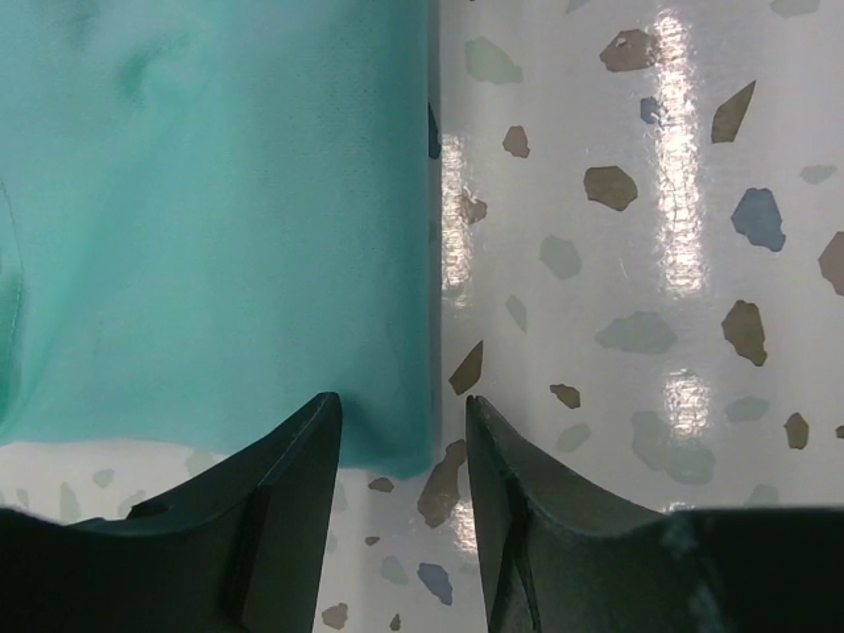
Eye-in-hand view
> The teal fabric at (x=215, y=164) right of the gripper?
No
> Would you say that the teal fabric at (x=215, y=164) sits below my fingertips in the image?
No
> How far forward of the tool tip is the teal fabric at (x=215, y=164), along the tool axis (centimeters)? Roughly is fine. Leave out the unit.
6
